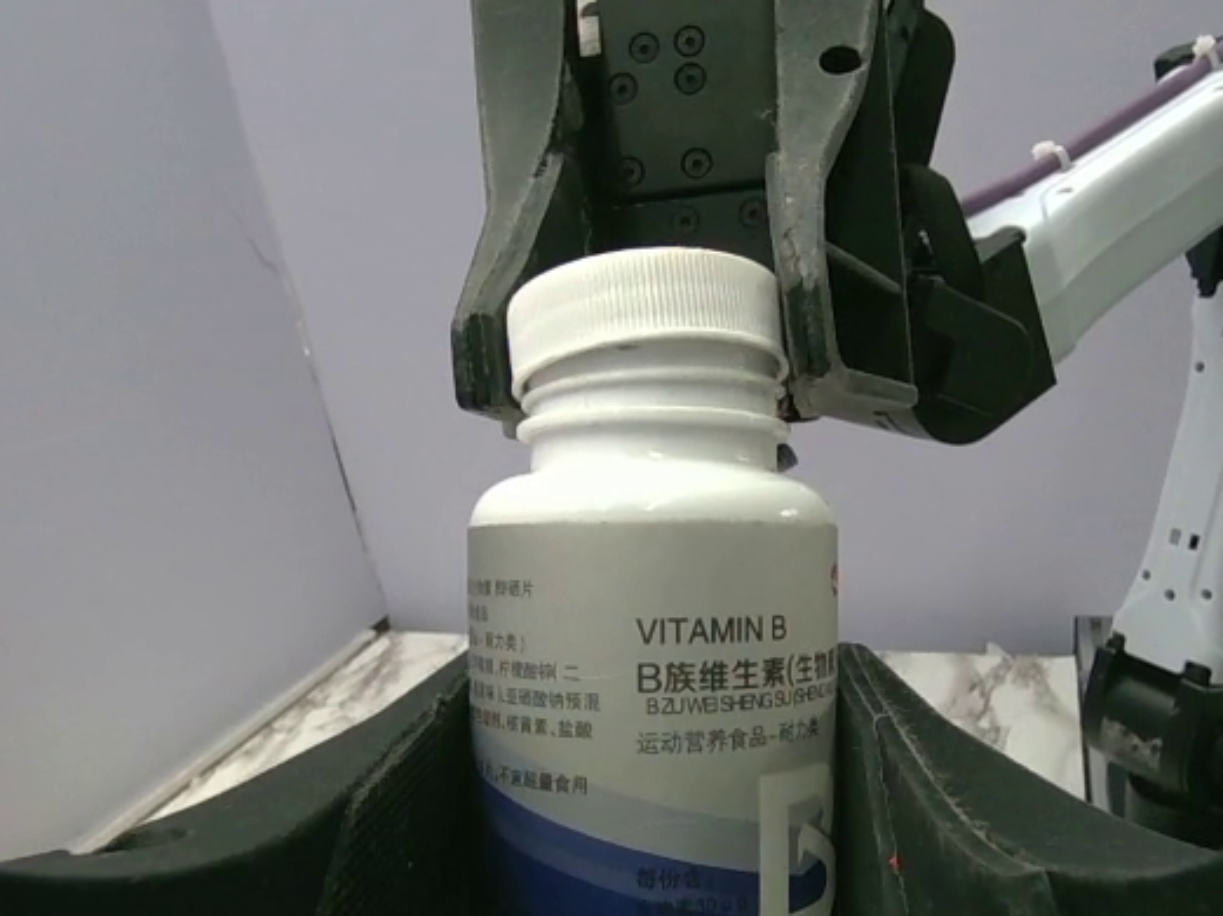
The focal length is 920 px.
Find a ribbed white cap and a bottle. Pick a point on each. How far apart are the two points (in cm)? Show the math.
Ribbed white cap: at (623, 297), depth ~ 10.9 cm
Bottle: at (656, 637), depth ~ 10.3 cm
Offset across the image ~ 4.0 cm
Depth offset = 10.9 - 10.3 = 0.6 cm
Straight-line distance = sqrt(offset across the image**2 + depth offset**2) = sqrt(4.0**2 + 0.6**2) = 4.0 cm
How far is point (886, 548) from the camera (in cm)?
84.0
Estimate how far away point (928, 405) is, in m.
0.300
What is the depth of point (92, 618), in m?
0.728
